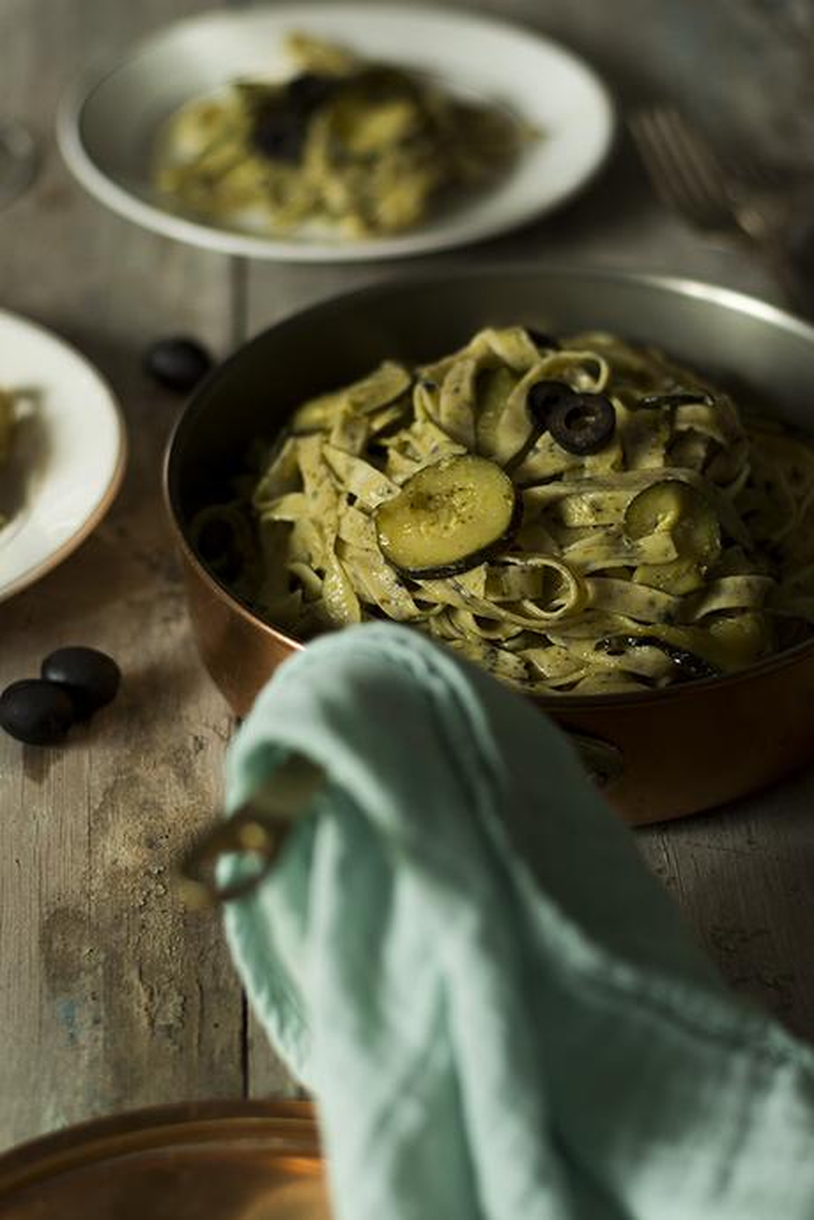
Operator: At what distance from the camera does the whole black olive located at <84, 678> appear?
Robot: ~77.6 centimeters
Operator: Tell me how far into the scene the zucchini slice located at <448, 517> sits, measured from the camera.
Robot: ~73.4 centimeters
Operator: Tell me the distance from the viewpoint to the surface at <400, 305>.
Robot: ~86.3 centimeters
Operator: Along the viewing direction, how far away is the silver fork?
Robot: ~101.6 centimeters
